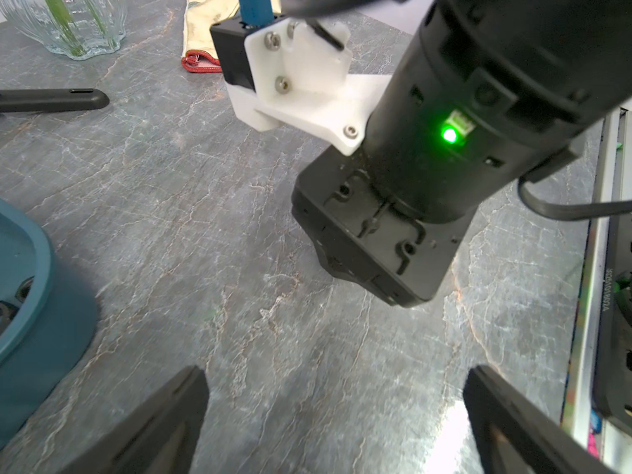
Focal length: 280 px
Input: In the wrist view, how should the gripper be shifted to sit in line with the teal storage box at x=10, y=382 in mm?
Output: Move 148 millimeters to the left and 31 millimeters down.
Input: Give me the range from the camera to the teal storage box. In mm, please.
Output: Roughly 128 millimeters.
